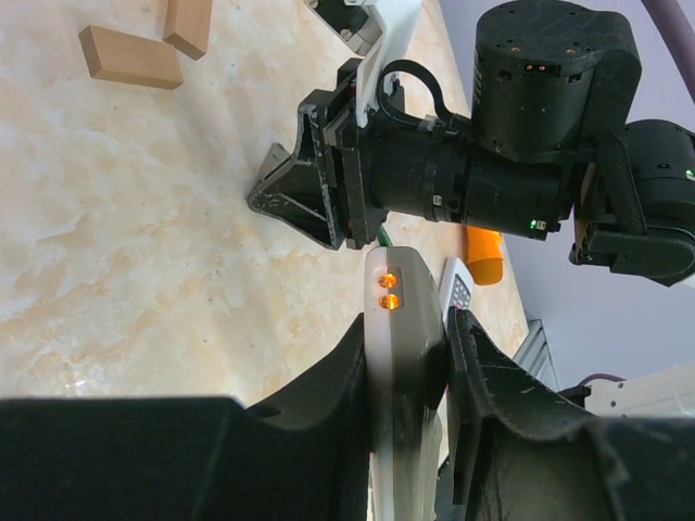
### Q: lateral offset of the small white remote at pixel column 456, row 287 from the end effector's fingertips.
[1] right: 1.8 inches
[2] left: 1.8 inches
1

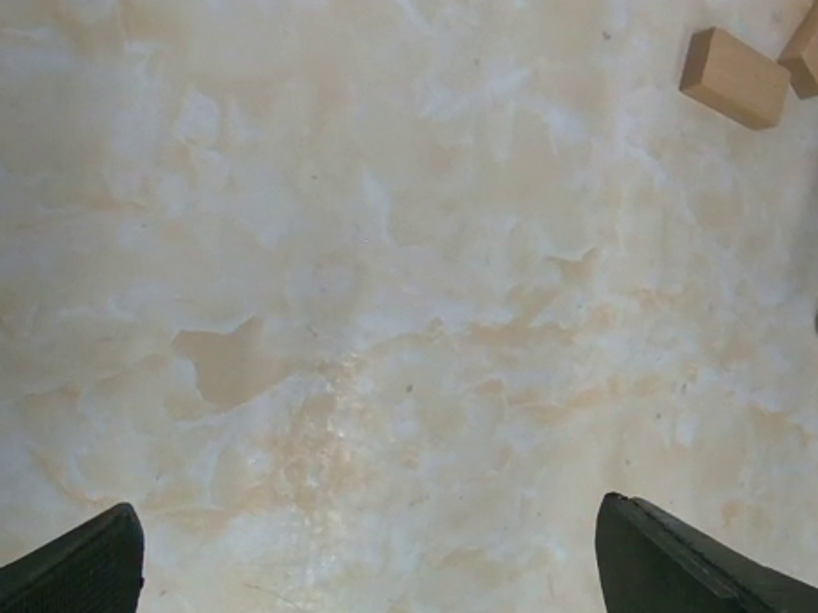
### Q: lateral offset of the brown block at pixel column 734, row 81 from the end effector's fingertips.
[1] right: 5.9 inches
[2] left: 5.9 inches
1

